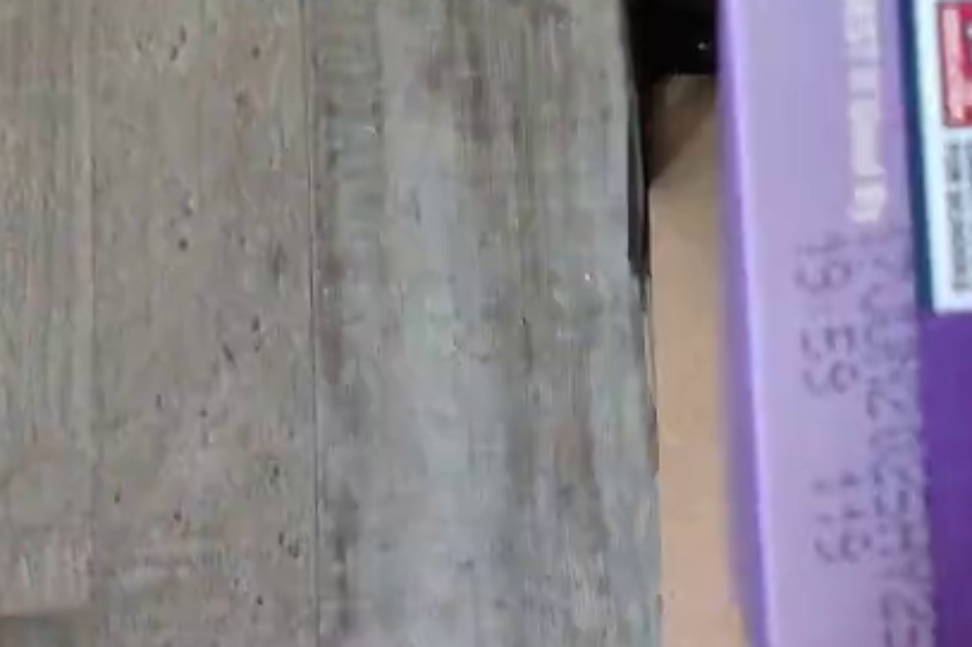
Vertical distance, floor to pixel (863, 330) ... 0.275 m.
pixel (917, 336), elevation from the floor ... 0.276 m.
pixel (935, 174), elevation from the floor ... 0.276 m.
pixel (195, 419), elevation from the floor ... 0.000 m.
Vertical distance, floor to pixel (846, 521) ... 0.275 m.
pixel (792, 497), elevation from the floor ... 0.274 m.
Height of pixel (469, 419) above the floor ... 0.000 m.
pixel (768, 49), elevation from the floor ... 0.275 m.
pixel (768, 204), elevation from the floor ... 0.275 m.
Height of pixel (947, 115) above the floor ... 0.277 m.
